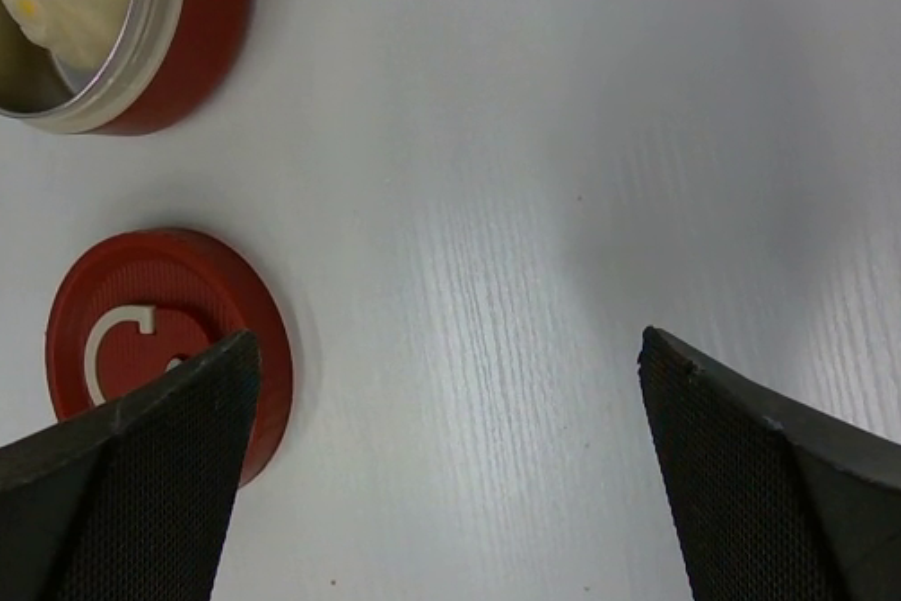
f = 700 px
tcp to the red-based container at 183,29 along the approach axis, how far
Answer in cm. Around 13.1 cm forward.
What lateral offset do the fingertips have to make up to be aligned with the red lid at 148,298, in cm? Maybe 12.2 cm to the left.
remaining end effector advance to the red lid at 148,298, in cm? 8.9 cm along the approach axis.
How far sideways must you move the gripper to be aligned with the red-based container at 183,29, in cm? Close to 8.9 cm to the left.
